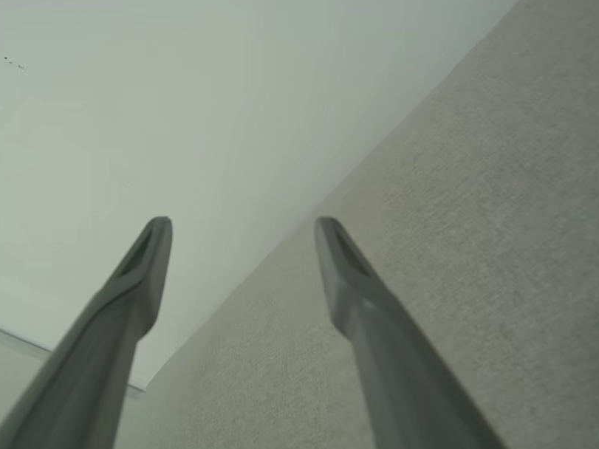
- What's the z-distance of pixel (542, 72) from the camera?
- Approx. 28.0 centimetres
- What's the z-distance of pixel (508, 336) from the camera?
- Approx. 20.0 centimetres
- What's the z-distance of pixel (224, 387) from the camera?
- Approx. 40.0 centimetres
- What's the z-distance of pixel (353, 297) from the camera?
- Approx. 8.2 centimetres
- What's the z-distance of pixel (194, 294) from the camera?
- Approx. 81.4 centimetres
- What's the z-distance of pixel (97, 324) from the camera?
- Approx. 6.8 centimetres
